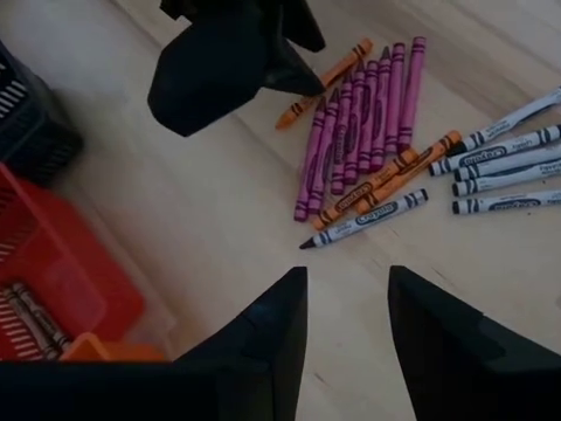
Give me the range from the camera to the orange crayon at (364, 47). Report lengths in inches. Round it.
11 inches
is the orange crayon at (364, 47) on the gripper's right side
yes
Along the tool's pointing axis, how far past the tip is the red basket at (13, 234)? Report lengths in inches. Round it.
7 inches
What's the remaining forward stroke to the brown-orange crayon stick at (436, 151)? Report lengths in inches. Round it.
6 inches
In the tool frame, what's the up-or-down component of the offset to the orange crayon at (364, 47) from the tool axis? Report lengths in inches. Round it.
up 3 inches
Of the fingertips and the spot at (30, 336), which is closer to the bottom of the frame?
the spot at (30, 336)
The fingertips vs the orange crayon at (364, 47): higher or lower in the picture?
lower
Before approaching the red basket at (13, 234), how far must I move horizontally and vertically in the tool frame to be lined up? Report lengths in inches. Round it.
left 10 inches and down 3 inches
